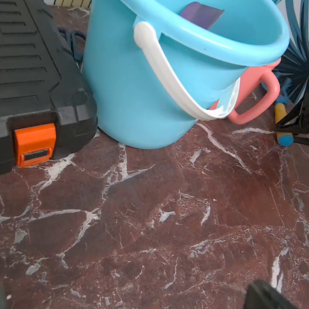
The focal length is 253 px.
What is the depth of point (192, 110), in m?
0.229
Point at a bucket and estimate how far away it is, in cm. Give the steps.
Location: (124, 100)
Opposite edges: (87, 34), (288, 40)
Size in the image = √((288 − 87)² + (40 − 34)²) = 201 px
Actual size ≈ 19.8 cm
Depth = focal length × actual size / size in the image = 253 × 19.8 / 201 = 24.9 cm
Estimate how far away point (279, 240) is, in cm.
35.2
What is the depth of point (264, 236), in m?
0.346
